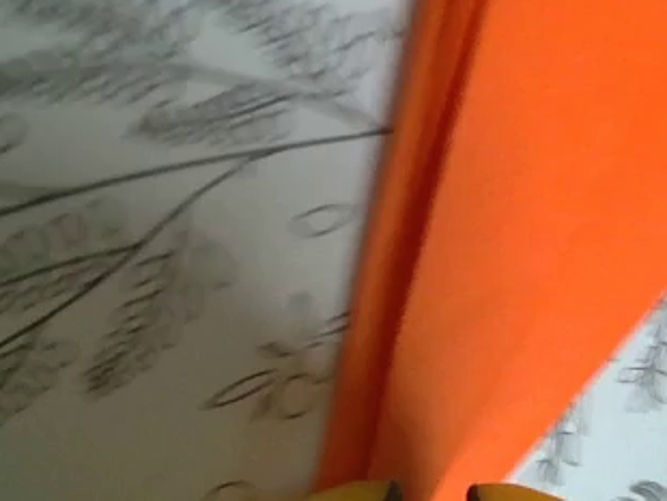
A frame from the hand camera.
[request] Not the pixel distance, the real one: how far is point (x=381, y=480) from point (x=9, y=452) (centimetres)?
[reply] 3.7 cm
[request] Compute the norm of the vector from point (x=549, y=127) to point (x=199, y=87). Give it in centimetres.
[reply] 4.6 cm
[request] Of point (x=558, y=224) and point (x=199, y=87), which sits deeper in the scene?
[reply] point (x=558, y=224)
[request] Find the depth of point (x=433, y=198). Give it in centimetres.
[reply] 9.1 cm
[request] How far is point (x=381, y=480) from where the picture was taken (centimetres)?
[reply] 9.1 cm
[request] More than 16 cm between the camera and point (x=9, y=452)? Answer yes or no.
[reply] no
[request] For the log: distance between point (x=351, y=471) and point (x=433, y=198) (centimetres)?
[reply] 3.2 cm
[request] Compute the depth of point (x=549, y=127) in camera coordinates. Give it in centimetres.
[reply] 9.9 cm
